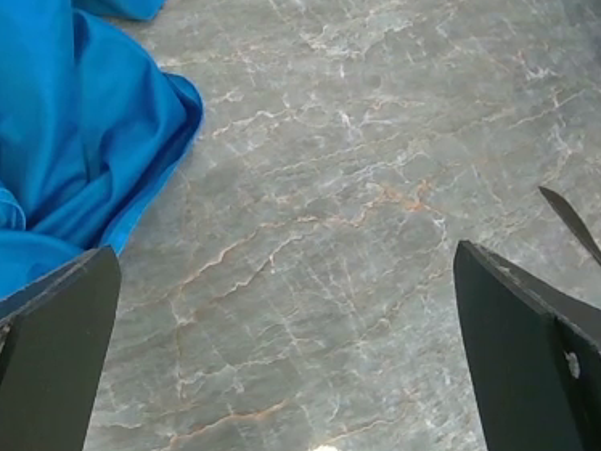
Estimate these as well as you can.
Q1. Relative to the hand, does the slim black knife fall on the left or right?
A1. right

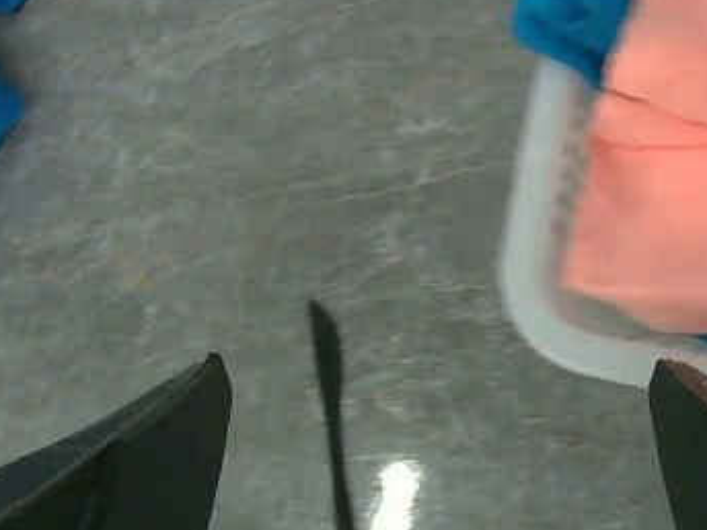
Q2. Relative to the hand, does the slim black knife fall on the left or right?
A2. left

